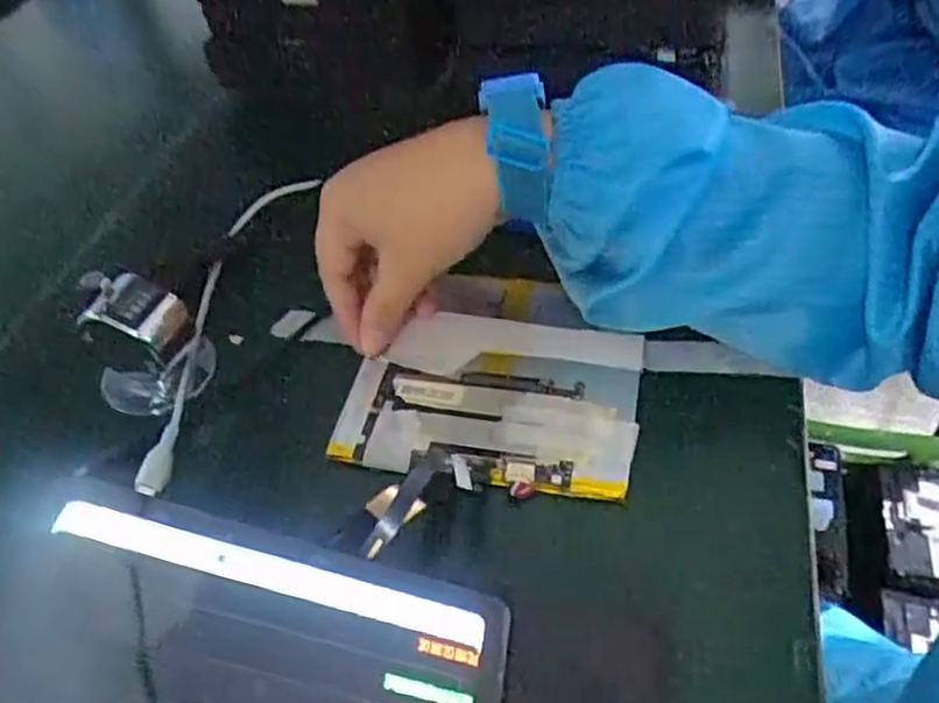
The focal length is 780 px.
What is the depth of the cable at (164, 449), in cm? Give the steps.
Edge pixels: (290, 183), (133, 488)
True size ≈ 17.5 cm
Size in the image = √((290 − 133)² + (488 − 183)²) = 343 px
Depth = focal length × true size ÷ size in the image = 780 × 17.5 ÷ 343 = 39.8 cm
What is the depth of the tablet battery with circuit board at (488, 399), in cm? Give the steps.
Edge pixels: (329, 437), (638, 435)
True size ≈ 14.3 cm
Size in the image = √((638 − 329)² + (437 − 435)²) = 309 px
Depth = focal length × true size ÷ size in the image = 780 × 14.3 ÷ 309 = 36.1 cm
